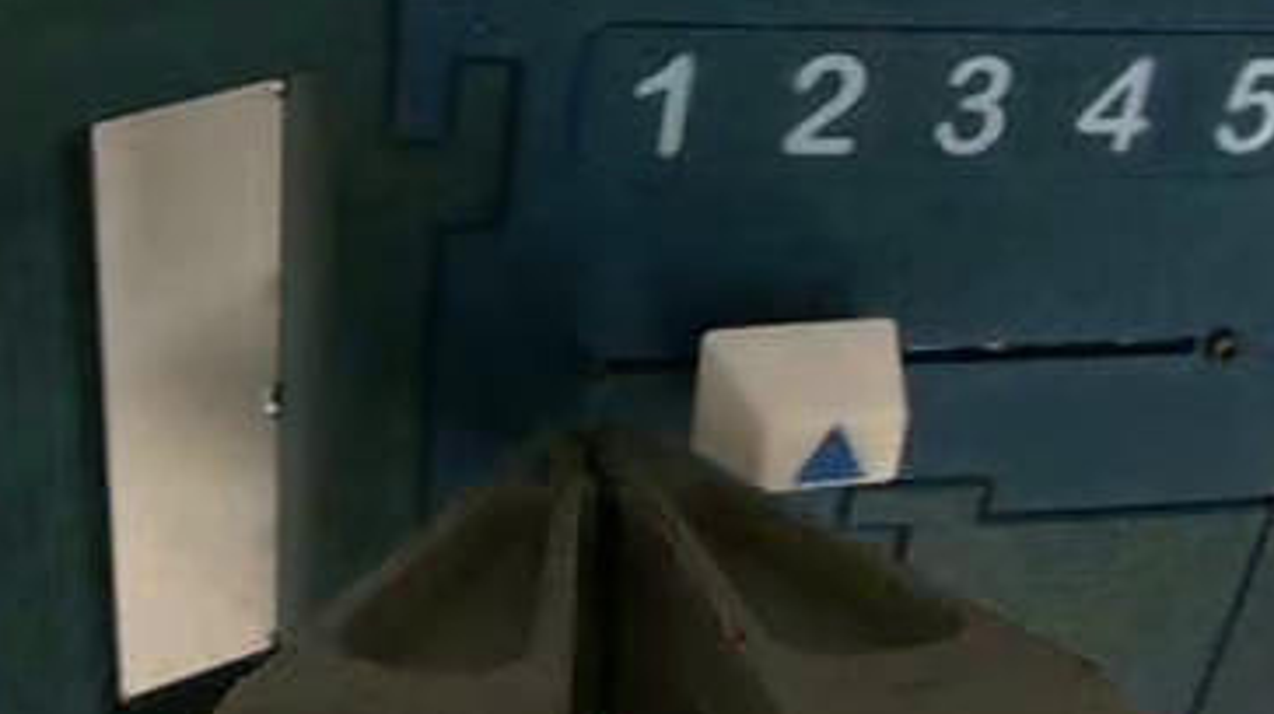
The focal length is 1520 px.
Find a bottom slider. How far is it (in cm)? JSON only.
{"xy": [803, 407], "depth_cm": 14.0}
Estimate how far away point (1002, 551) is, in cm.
17.1
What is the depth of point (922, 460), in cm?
16.2
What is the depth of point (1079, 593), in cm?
17.6
